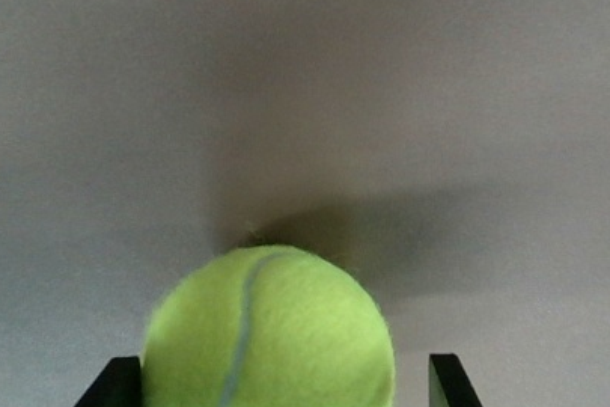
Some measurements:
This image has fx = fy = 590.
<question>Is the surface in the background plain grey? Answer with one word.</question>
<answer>Yes</answer>
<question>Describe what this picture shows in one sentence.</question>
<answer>A yellow-green tennis ball sits on a plain grey surface between the two black fingers of a gripper, casting a shadow.</answer>
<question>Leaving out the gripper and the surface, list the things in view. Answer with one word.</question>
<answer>Ball</answer>
